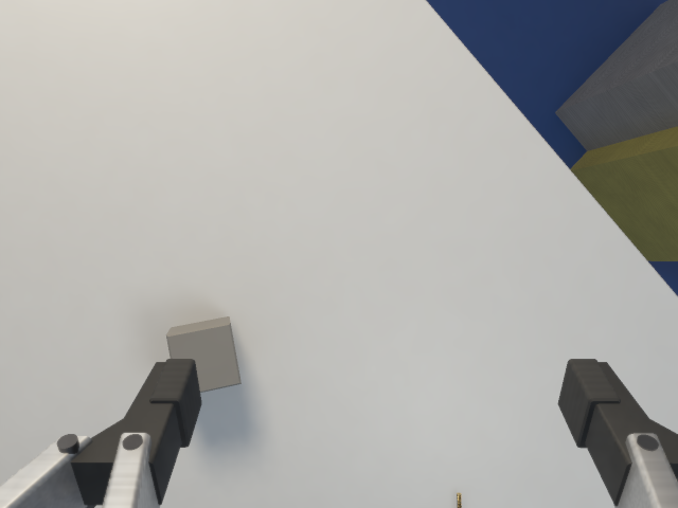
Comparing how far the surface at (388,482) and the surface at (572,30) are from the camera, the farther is the surface at (572,30).
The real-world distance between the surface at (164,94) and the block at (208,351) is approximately 15.2 cm.
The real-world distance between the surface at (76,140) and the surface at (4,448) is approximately 17.7 cm.
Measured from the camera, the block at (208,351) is 31.1 cm away.
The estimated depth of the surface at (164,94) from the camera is 33.9 cm.
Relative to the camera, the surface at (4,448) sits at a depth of 32.2 cm.
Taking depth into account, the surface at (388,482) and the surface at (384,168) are 19.9 cm apart.
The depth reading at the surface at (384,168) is 36.6 cm.
